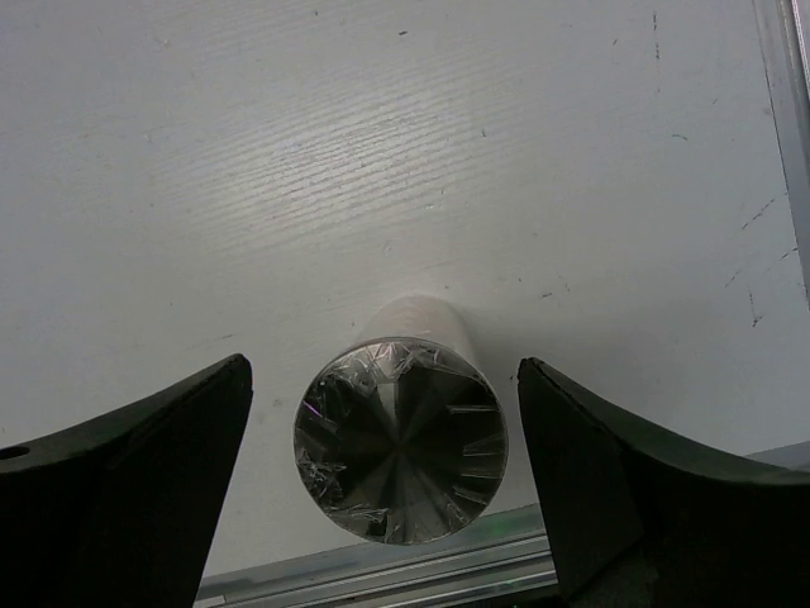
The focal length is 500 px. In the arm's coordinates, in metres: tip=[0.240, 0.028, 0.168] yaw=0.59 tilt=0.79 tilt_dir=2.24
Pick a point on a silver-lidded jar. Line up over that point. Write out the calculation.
Silver-lidded jar: pixel (400, 430)
Going straight down, the gripper lands at: (385, 364)
Offset right in the image ≈ 0.005 m
Offset up in the image ≈ -0.021 m
Image right, in the arm's axes = (cos(yaw), sin(yaw)) = (cos(0.59), sin(0.59)) = (0.831, 0.556)
Image up, in the arm's axes = (-sin(yaw), cos(yaw)) = (-0.556, 0.831)
Move = offset right × image right + offset up × image up = 0.005 × (0.831, 0.556) + (-0.021) × (-0.556, 0.831) = (0.016, -0.015) m
Target = tip + move = (0.240, 0.028) + (0.016, -0.015) = (0.256, 0.013) m
Distance to move = √(0.016² + (-0.015)²) = 0.022 m
Lined up before the move (within 0.02 m)? 0.022 ≥ 0.02, so no
